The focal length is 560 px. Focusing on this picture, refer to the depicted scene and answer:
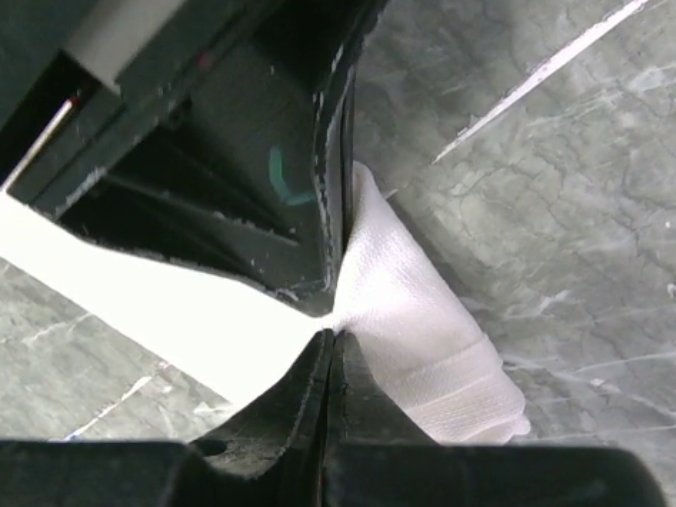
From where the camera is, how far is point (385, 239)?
0.150m

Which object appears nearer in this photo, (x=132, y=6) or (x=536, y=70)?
(x=132, y=6)

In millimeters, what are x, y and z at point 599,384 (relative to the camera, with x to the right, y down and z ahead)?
(80, 40, 167)

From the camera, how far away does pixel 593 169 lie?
146mm

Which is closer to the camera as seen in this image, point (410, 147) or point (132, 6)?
point (132, 6)

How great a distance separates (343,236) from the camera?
14.7 centimetres

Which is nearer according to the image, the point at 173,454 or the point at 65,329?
the point at 173,454

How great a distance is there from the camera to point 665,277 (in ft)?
0.491

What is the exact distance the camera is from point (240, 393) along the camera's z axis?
206 millimetres

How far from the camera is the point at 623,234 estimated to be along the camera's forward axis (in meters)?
0.149

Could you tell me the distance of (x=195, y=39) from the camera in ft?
0.235

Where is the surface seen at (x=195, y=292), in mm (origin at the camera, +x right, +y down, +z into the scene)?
(-49, 13, 193)

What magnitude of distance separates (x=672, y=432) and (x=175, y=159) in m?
0.161

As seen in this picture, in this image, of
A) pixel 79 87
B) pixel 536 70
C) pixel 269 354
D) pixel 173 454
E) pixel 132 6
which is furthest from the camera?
pixel 269 354

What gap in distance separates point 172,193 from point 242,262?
1.44 inches

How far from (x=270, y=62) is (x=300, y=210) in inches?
1.70

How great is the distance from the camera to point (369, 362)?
0.149 metres

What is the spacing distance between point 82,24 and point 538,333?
0.465ft

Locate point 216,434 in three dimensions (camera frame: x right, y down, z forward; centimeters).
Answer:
(-1.8, 2.6, 8.1)

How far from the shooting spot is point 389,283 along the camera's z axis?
0.148 m

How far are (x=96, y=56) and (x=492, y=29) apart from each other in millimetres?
100

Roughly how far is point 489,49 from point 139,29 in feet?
0.321

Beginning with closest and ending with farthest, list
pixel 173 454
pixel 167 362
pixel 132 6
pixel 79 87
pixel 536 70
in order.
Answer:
pixel 173 454 < pixel 132 6 < pixel 79 87 < pixel 536 70 < pixel 167 362
